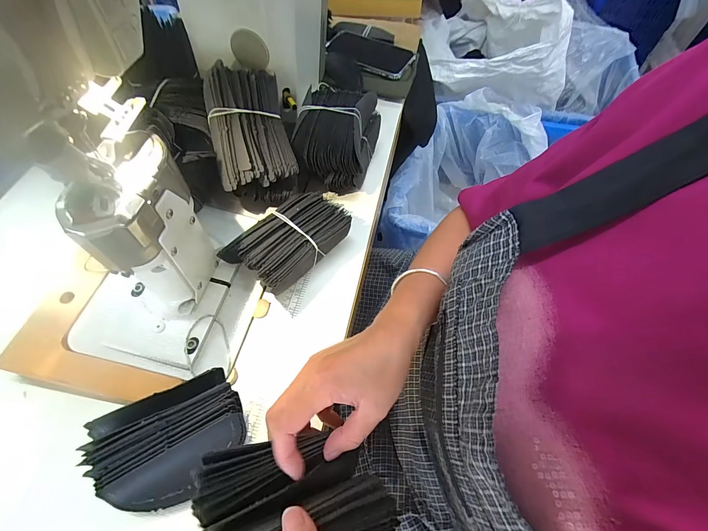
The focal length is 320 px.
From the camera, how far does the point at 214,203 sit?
17.29 inches

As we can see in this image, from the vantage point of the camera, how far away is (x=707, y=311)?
0.466 feet

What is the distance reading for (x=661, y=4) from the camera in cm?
161.9

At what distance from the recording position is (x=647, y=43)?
1722 mm

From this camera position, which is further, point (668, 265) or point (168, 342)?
point (168, 342)

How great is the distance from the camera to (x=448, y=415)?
22.0 centimetres

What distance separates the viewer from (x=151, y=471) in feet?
0.908

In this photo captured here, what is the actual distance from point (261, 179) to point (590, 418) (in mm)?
367

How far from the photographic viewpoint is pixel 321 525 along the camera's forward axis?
0.722 feet

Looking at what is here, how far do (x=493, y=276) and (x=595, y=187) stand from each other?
3.14 inches

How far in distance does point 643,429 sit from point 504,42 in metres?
1.102

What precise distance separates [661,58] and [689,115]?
2171mm

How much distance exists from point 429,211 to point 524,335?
30.64 inches

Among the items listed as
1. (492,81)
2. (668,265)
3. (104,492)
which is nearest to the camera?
(668,265)

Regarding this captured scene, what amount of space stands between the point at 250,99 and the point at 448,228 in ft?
0.912

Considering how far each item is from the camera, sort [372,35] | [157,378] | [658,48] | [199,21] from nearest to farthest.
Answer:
[157,378] → [199,21] → [372,35] → [658,48]

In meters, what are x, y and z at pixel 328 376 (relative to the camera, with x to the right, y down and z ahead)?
(-0.019, 0.082, 0.235)

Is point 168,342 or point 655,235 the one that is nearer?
point 655,235

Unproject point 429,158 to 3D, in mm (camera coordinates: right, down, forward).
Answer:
(197, -281, 835)

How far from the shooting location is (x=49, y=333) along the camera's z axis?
1.127 ft

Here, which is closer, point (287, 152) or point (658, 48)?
point (287, 152)

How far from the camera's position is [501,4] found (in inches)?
33.42

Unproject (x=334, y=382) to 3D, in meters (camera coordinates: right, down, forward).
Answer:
(-0.014, 0.085, 0.233)
